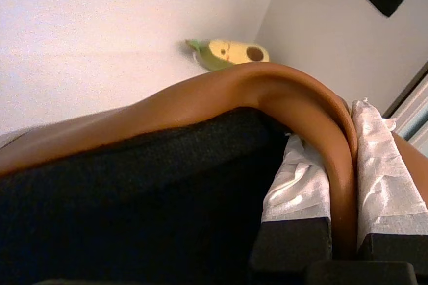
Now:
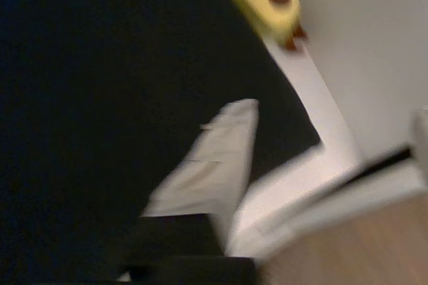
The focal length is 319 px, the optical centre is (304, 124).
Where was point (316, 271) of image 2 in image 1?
out of view
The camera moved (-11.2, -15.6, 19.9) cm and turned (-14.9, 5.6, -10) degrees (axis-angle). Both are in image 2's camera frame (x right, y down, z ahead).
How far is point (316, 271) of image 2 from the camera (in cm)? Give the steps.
Match in image 1: out of view, so can't triangulate
Estimated depth ≈ 108.1 cm
